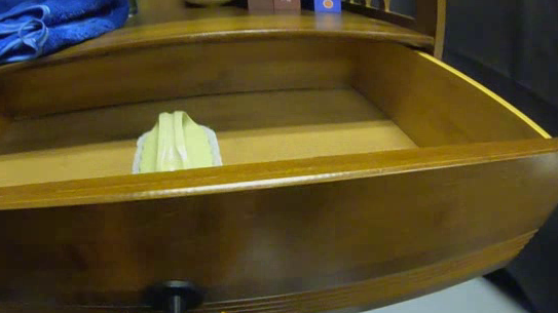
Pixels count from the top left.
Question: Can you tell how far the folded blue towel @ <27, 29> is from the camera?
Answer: 23 cm

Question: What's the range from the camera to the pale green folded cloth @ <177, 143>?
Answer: 25 cm

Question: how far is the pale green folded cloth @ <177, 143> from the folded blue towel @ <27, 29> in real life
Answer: 20 cm

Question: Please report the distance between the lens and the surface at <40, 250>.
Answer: 10 cm

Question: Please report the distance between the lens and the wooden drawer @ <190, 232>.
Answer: 11 cm

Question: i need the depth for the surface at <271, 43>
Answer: 38 cm

